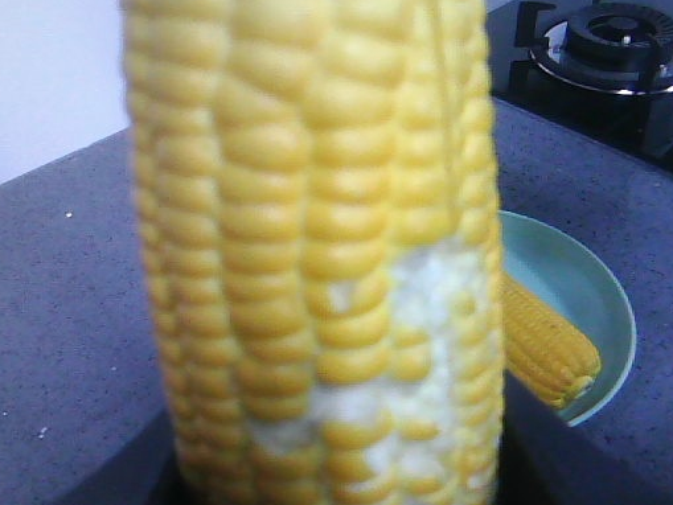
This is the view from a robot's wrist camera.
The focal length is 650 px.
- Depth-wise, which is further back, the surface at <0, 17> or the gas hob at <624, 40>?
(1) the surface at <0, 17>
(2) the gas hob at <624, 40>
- 2
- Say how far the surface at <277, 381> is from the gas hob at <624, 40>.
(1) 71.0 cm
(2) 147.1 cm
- 1
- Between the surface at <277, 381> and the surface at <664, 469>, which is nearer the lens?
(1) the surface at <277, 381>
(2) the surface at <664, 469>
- 1
